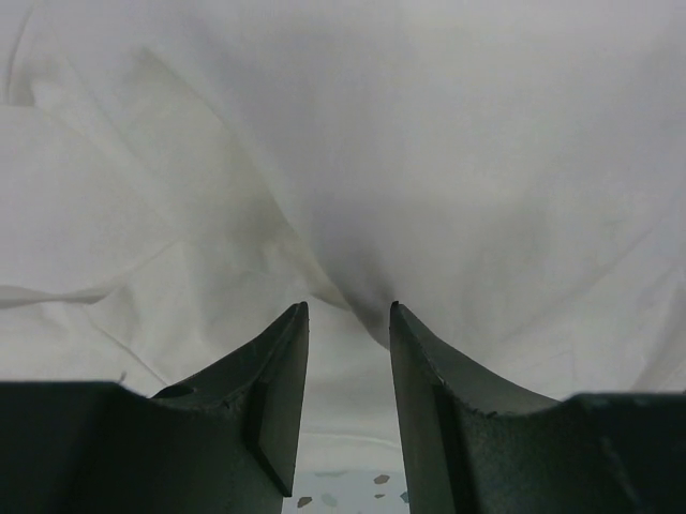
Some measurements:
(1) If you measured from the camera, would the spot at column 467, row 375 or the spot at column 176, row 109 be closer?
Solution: the spot at column 467, row 375
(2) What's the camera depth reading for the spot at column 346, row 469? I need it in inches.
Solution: 8.5 inches
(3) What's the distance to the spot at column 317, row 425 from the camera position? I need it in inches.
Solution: 8.0 inches
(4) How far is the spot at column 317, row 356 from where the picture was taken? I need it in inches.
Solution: 7.3 inches
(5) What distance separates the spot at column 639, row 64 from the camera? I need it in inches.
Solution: 5.6 inches
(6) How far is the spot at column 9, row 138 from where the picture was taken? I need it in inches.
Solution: 5.8 inches
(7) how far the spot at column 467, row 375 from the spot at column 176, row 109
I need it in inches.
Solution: 4.5 inches
